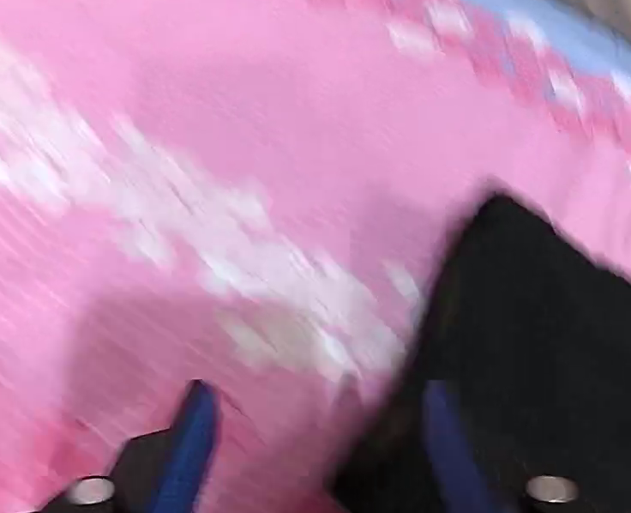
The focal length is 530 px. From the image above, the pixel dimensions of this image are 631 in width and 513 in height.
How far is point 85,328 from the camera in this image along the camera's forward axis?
18.8cm

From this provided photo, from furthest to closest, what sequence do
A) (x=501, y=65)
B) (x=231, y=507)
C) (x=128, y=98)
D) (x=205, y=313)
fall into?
(x=501, y=65) > (x=128, y=98) > (x=205, y=313) > (x=231, y=507)

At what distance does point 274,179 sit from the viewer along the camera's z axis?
0.812ft

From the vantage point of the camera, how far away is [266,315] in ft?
0.689

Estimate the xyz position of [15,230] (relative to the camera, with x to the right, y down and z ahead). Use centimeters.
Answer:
(-13.1, -1.1, 20.2)

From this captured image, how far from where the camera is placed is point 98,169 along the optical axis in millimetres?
229

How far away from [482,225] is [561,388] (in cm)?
8.8

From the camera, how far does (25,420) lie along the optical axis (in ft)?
0.533

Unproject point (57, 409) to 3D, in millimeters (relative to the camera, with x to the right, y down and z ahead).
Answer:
(-94, 56, 168)

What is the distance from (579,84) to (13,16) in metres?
0.425

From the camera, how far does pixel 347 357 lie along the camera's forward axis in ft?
0.680

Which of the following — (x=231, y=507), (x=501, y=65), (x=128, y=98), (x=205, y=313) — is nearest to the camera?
(x=231, y=507)

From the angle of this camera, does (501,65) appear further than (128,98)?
Yes

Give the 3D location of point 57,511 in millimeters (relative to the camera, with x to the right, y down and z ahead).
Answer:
(-41, 41, 70)

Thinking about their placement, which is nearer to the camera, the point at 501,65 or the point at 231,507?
the point at 231,507

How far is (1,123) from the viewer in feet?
0.753

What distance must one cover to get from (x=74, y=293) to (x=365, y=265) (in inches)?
4.92

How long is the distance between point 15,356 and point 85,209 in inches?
2.88

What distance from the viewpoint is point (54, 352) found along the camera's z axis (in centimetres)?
18.0

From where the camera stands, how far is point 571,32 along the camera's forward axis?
424mm

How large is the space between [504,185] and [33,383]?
0.825ft

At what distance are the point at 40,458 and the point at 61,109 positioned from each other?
175 millimetres
